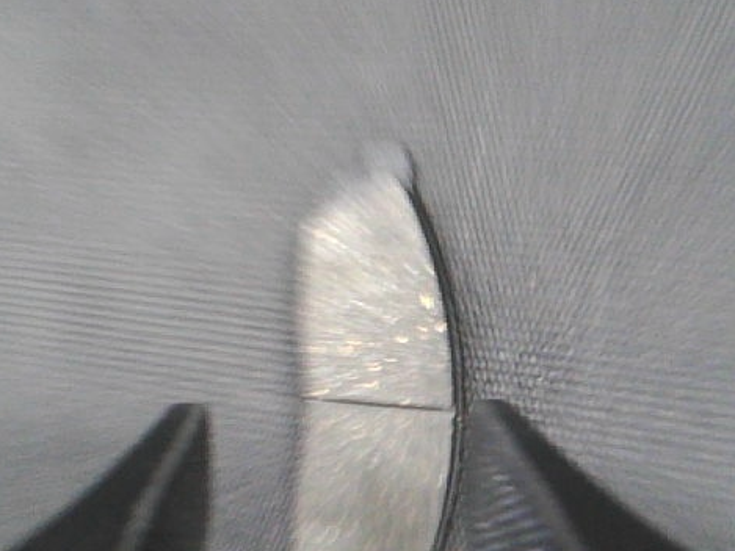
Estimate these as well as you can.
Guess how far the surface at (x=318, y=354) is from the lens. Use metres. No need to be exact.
around 0.20 m
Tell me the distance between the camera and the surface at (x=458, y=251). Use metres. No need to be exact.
around 0.19 m
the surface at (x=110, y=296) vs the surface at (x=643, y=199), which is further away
the surface at (x=110, y=296)
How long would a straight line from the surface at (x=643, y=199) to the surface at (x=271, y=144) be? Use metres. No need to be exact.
around 0.10 m
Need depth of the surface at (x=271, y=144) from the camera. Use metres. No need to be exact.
around 0.21 m
